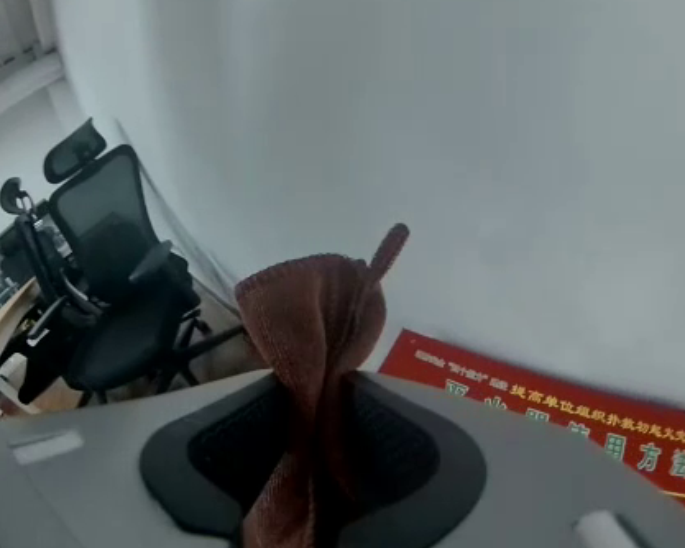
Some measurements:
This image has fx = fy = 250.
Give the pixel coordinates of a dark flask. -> There isn't a dark flask in this view.
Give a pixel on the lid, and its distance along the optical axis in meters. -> I don't see the lid anywhere in the frame.
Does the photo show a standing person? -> no
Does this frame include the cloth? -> yes
